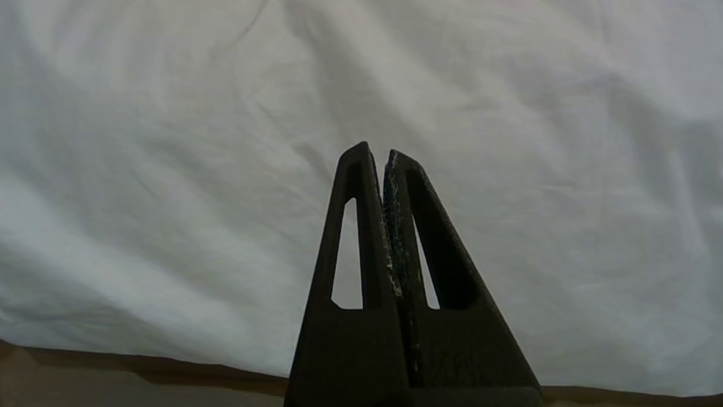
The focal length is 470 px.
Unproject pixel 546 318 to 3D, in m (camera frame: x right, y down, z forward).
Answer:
(0.121, 0.076, 0.314)

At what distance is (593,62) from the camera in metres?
0.29

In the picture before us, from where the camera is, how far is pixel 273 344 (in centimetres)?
32.1

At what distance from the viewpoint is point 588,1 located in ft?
1.04

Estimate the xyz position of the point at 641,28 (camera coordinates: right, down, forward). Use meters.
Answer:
(0.185, -0.116, 0.308)

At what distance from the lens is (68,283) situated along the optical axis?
283 millimetres

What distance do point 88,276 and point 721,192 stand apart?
403 millimetres

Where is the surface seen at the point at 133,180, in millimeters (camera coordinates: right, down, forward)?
(-144, -14, 290)

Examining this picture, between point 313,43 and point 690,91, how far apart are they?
24.0 cm

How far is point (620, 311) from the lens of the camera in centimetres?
31.7

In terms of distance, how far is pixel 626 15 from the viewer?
31.3 cm

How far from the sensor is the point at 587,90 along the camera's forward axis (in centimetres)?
29.1

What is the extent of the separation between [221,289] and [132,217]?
73 mm

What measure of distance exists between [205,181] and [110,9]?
136 millimetres

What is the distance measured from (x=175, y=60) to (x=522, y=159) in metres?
0.23

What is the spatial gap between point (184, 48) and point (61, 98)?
0.08 metres

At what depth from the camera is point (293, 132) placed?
0.999 feet

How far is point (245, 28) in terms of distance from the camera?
0.30 metres
